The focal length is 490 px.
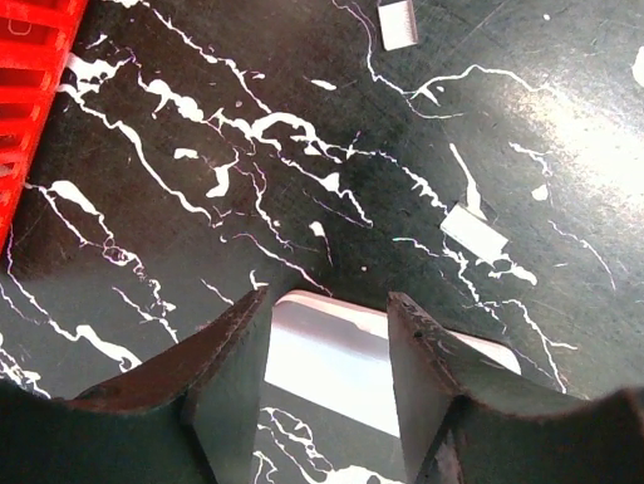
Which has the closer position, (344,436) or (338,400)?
(338,400)

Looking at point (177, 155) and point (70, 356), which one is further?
point (70, 356)

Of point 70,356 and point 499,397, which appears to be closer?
point 499,397

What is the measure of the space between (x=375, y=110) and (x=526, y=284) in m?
0.092

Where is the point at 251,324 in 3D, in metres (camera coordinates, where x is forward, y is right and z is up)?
(0.122, -0.017, -0.021)

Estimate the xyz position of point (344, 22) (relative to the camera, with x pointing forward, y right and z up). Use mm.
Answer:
(191, 9, 86)

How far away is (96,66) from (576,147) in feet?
0.675

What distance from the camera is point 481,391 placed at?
2.91 inches

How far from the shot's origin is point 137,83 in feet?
0.712

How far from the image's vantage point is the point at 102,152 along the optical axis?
22.8cm

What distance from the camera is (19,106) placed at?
0.200 m

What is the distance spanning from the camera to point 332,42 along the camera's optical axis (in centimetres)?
19.3

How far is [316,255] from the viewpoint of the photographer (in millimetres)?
213

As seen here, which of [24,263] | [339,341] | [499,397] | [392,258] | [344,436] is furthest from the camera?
[24,263]

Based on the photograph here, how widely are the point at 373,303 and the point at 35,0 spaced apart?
0.175 m

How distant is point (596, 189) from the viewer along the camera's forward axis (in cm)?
18.1

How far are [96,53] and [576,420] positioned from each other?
9.35 inches

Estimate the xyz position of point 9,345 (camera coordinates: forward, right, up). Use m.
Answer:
(0.266, -0.169, -0.056)

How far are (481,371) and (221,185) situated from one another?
0.518ft

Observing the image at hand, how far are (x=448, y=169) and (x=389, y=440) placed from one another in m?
0.125

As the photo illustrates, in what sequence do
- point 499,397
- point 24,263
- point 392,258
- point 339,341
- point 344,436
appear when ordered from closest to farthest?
point 499,397, point 339,341, point 392,258, point 344,436, point 24,263

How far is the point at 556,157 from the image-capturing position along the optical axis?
18.2 cm

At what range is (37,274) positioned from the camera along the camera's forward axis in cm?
25.2
